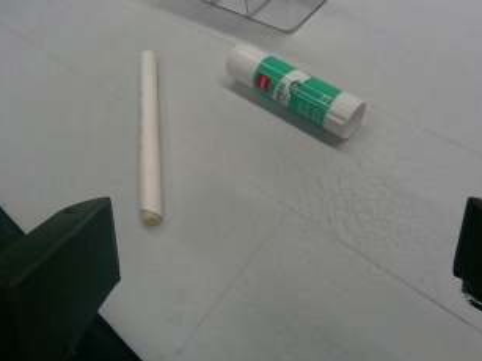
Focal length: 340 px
| the green-and-white glue stick at pixel (295, 93) measured width | 2.3 cm |
| the white stick at pixel (149, 132) camera distance | 22.5 cm |
